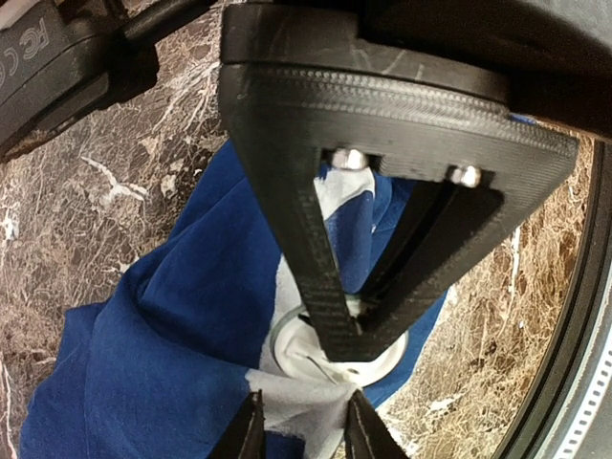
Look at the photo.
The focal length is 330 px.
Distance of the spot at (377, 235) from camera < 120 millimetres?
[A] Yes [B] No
B
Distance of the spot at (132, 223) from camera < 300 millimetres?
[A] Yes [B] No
A
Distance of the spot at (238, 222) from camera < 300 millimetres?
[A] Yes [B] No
A
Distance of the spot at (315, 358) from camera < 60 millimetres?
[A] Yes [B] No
B
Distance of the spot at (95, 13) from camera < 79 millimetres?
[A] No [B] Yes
B
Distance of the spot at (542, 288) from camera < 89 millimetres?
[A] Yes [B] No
B
